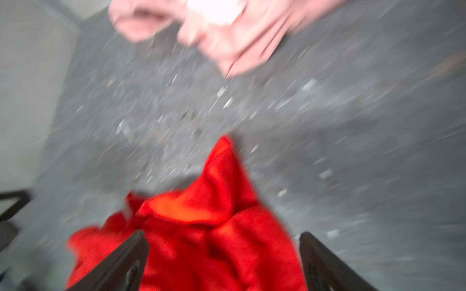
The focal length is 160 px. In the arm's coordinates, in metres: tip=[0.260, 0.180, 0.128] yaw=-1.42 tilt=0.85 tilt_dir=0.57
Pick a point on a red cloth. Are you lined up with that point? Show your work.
Red cloth: pixel (220, 244)
Spot straight below the gripper: (261, 217)
Offset right in the image: about -0.041 m
Offset up in the image: about -0.024 m
Image right, in the arm's axes = (cos(yaw), sin(yaw)) = (cos(-1.42), sin(-1.42)) = (0.150, -0.989)
Image up, in the arm's axes = (-sin(yaw), cos(yaw)) = (0.989, 0.150)
Move = offset right * image right + offset up * image up = -0.041 * (0.150, -0.989) + (-0.024) * (0.989, 0.150) = (-0.030, 0.037) m
New position = tip + move = (0.260, 0.180) + (-0.030, 0.037) = (0.230, 0.217) m
Distance to move = sqrt((-0.030)^2 + 0.037^2) = 0.048 m
Lined up (within 0.02 m)? 0.048 >= 0.02, so no
